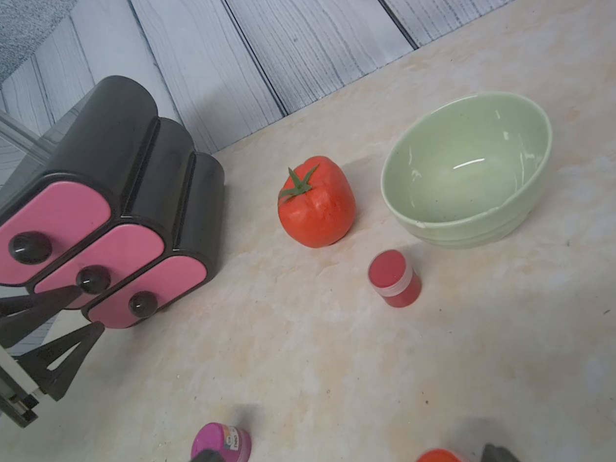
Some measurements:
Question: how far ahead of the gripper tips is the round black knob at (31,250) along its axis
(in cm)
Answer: around 21.1 centimetres

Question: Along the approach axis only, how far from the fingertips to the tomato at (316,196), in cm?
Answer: around 22.1 centimetres

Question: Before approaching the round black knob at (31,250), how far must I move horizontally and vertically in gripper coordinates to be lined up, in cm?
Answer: left 29.8 centimetres, down 3.5 centimetres

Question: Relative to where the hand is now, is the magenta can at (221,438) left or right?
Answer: left

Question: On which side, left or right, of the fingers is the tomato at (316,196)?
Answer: left

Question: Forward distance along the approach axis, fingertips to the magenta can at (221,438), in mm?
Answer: around 105 millimetres

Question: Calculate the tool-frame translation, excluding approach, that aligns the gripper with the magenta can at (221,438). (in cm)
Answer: left 10.2 centimetres, down 13.2 centimetres

